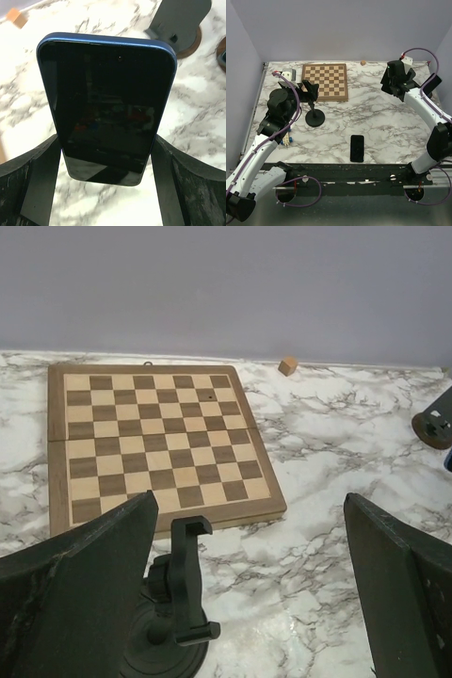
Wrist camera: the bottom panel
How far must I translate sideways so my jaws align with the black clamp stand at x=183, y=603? left 1.7 inches
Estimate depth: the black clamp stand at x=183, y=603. roughly 8.8 inches
